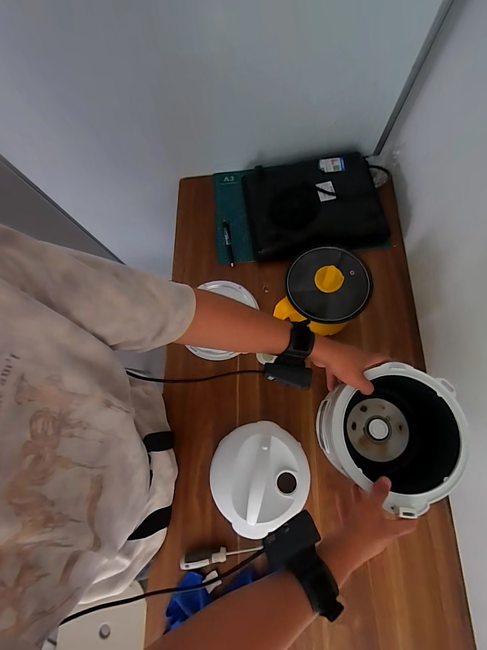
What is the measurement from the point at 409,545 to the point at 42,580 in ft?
2.045

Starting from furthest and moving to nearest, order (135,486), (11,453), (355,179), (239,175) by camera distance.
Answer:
(239,175), (355,179), (135,486), (11,453)

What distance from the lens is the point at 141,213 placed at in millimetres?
1143

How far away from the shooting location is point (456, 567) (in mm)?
509

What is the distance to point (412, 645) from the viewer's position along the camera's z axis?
45.4 cm

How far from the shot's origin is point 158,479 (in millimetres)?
503

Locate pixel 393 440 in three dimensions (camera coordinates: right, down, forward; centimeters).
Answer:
(28.0, 21.5, 49.8)

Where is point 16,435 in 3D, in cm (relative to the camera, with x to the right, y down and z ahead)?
(-17.6, 8.7, 21.9)

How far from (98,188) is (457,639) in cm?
152.8

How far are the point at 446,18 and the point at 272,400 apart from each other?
776 millimetres

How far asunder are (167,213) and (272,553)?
1.133 metres

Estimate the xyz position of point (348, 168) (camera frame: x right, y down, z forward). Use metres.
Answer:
(0.276, -0.404, 0.747)

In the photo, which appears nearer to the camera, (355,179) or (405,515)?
(405,515)

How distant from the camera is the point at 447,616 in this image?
1.554 ft

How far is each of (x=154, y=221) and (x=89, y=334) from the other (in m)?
1.028

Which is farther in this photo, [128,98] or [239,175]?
[239,175]

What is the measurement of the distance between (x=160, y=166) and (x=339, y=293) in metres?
0.720

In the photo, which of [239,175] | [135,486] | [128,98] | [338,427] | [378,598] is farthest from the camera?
[239,175]

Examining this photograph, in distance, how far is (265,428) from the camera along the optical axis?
58.0 centimetres

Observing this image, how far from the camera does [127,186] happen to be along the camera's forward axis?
1034mm

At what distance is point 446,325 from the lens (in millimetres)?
579

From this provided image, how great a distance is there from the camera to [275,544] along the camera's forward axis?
331 mm
